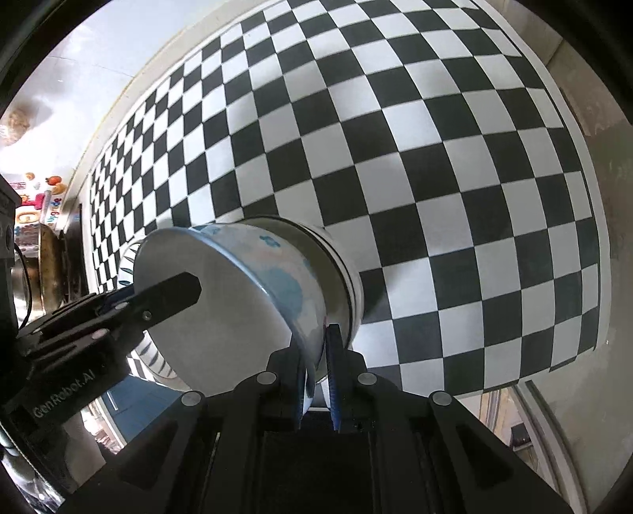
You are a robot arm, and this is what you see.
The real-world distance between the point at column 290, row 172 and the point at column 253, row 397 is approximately 18.3 centimetres.
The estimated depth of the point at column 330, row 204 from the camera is 19.1 centimetres.
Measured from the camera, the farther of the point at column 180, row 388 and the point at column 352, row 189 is the point at column 180, row 388.
